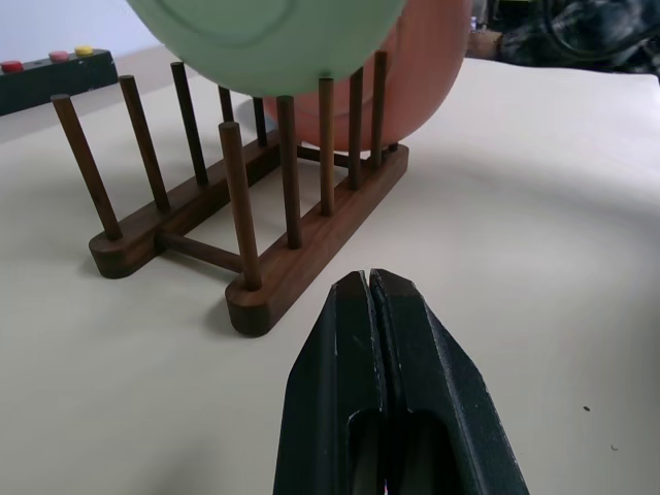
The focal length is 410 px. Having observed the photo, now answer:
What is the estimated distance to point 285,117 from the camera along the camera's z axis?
17.9 centimetres

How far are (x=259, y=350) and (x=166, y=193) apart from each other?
128mm

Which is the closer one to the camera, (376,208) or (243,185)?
(243,185)

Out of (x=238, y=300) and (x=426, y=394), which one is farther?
(x=238, y=300)

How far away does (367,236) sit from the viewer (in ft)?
0.896

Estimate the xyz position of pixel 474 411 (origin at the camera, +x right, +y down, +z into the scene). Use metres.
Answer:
(0.022, 0.024, 0.060)

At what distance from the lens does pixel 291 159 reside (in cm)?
19.7

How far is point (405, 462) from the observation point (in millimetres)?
63

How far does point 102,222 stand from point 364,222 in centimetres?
16.3

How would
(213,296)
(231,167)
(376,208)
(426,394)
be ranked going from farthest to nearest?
(376,208)
(213,296)
(231,167)
(426,394)

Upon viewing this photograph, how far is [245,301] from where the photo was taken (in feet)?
0.630

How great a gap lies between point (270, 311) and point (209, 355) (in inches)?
1.38

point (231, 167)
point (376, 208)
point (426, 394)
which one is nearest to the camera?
point (426, 394)

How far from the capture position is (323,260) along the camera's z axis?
243mm

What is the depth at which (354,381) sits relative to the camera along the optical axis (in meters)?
0.063

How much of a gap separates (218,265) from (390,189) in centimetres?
15.1

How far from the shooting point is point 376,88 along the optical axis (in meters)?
0.265

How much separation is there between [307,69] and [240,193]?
74 millimetres

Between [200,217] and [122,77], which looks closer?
[122,77]

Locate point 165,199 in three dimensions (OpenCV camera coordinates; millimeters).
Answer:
(-106, -32, 261)

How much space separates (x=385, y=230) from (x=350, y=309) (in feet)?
0.677

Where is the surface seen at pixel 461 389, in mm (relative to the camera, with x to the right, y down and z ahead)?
(20, 22, 63)

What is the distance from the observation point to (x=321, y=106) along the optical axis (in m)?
0.205
